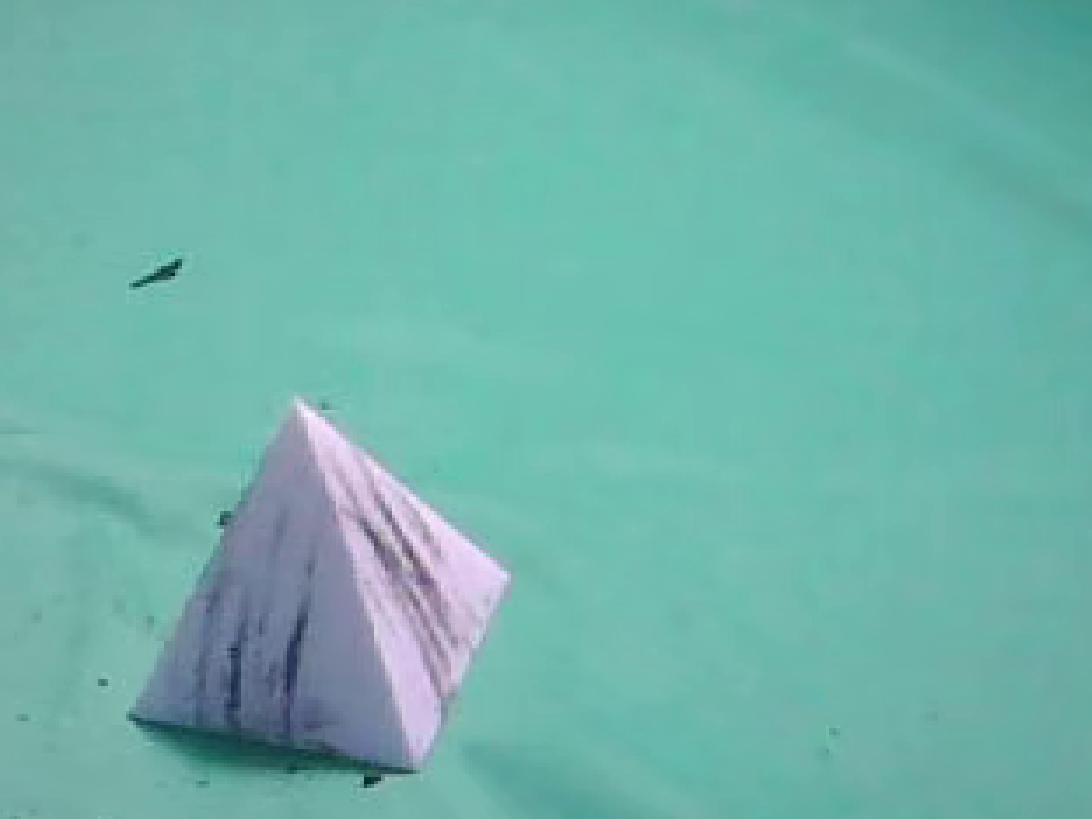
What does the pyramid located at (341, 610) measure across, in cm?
Around 5.3 cm across.

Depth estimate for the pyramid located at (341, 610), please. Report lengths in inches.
That's 12.2 in.

